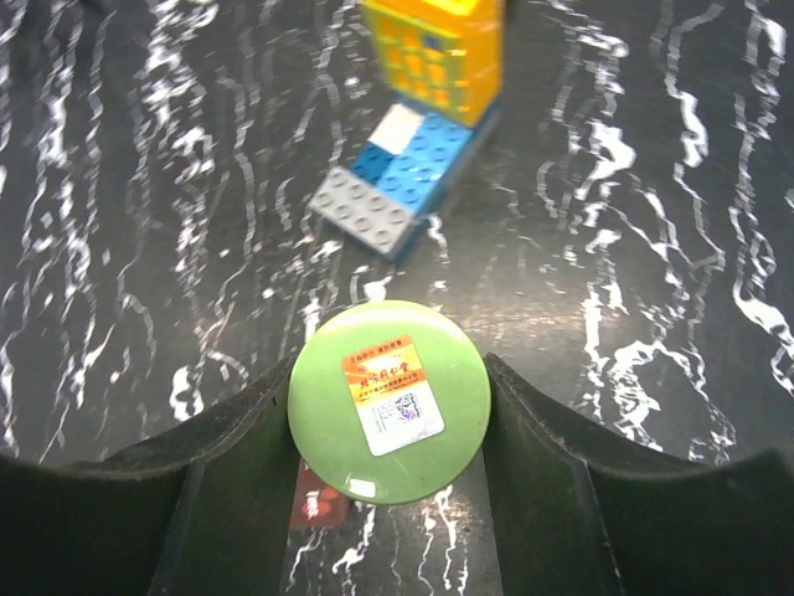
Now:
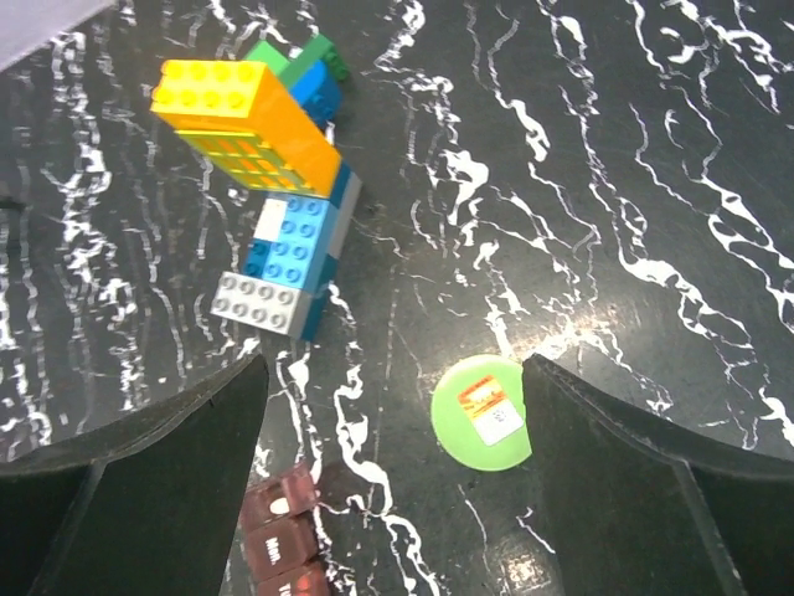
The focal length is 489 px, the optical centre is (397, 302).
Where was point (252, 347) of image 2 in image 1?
[331, 250]
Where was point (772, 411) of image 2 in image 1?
out of view
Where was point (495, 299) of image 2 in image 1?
[598, 288]
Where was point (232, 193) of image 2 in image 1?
[351, 81]
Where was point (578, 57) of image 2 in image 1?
[767, 70]
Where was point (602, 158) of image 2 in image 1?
[755, 186]
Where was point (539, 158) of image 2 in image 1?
[690, 163]
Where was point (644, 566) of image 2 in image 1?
on the gripper
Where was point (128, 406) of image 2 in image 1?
[180, 267]
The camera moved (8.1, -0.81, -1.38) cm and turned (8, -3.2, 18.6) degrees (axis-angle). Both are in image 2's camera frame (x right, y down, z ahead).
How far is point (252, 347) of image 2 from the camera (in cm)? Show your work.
In image 1: (331, 250)
Lens distortion: small
Without the rotation = (331, 250) rotated by (-8, 3.2, -18.6) degrees = (356, 337)
Shift in x = 356 - 252 = 104 px
Pixels from centre = 356 - 397 = -41 px
Depth = (focal length × move right - pixels from centre × move ahead) / shift = (489 × 8.1 - (-41) × (-1.38)) / 104 = (3960.9 - 56.58) / 104 = 3904.32 / 104 = 37.5 cm
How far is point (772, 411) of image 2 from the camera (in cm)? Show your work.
In image 1: out of view, so can't triangulate
Depth ≈ 26.7 cm
